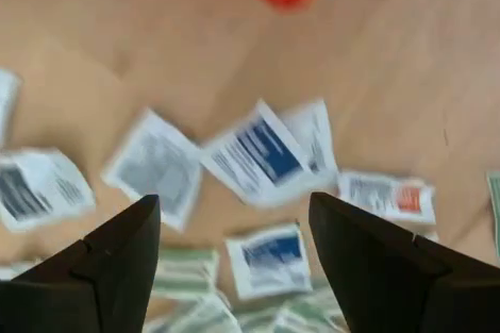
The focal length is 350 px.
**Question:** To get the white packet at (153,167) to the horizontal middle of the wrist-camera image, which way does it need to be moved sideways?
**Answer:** right

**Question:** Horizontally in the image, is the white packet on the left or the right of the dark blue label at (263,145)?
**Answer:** left

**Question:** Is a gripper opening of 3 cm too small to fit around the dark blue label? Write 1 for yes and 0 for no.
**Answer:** 0

